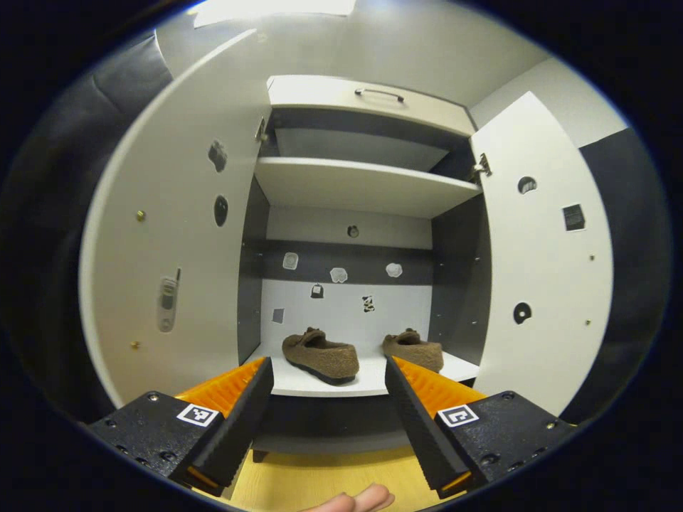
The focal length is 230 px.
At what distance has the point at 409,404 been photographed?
0.085 metres

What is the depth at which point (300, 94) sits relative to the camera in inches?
14.82

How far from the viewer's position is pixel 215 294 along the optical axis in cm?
23.0

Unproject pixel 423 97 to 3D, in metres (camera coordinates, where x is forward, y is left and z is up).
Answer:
(0.413, -0.216, 0.459)

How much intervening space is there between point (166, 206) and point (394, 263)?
56.4 cm

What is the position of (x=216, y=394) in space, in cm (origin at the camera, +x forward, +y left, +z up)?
(8.0, 6.1, -7.8)

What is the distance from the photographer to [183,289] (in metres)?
0.160

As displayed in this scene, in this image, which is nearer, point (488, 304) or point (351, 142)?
point (488, 304)

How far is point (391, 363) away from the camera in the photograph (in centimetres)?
13.1

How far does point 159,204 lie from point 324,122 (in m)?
0.449

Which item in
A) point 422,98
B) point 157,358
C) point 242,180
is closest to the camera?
point 157,358

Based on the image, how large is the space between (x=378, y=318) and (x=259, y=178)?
0.494m

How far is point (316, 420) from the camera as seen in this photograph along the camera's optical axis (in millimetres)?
396

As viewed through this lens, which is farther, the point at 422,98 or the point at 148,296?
the point at 422,98

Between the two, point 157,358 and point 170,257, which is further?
point 170,257

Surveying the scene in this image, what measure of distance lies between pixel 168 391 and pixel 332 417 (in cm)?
45.7

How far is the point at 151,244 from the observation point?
0.117 meters

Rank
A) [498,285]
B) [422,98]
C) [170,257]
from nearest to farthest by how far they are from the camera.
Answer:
[170,257] → [498,285] → [422,98]

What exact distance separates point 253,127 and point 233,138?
9.4 cm

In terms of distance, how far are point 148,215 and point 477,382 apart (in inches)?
21.75

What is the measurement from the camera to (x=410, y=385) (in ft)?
0.329

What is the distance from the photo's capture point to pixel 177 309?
0.148 meters

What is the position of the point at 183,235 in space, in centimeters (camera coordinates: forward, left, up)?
(15.9, 13.4, 2.1)
